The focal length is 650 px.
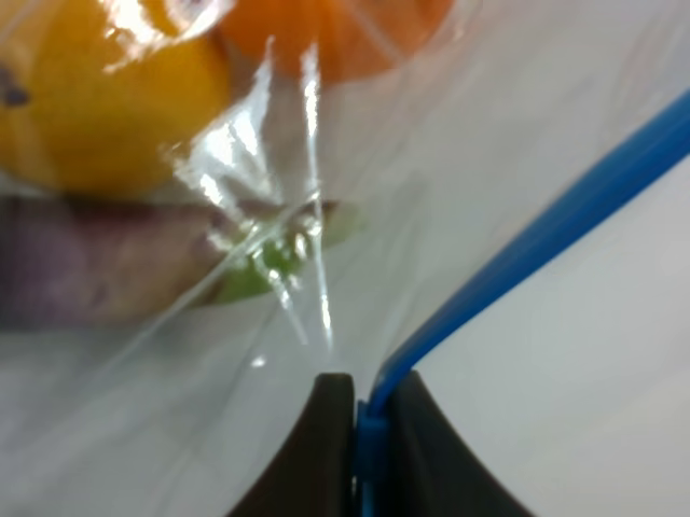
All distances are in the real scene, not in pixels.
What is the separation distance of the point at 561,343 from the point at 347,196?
0.084m

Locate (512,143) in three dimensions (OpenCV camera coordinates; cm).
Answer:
(5.0, -3.7, 20.5)

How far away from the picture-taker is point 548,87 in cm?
20.2

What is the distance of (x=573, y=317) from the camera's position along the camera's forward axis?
181 millimetres

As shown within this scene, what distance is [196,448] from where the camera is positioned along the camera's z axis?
19.5 cm

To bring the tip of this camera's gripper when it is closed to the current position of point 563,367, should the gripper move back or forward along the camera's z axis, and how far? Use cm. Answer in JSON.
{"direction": "forward", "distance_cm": 5.5}

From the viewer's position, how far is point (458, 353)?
18.3 cm

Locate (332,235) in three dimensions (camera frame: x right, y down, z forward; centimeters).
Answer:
(-0.6, -0.9, 21.9)

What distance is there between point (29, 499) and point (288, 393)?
0.081 m

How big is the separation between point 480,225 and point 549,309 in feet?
0.128

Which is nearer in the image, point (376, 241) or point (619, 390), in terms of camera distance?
point (619, 390)

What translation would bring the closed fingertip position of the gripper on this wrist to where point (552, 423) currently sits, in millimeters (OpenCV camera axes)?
(51, 13, 54)

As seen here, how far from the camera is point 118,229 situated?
0.196 meters

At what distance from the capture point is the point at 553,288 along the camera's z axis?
18.3 centimetres

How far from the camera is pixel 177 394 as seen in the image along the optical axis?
0.670 feet

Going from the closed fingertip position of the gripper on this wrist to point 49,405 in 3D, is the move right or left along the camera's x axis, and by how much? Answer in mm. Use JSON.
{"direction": "left", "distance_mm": 95}

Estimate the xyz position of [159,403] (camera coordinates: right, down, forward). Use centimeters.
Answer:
(-5.9, 4.3, 20.2)

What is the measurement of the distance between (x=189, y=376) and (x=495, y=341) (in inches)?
3.78

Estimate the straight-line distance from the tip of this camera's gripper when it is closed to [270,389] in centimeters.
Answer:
8.6

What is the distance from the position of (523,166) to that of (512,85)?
26 mm

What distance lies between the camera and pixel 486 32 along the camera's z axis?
0.667ft

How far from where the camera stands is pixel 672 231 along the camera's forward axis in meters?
0.182
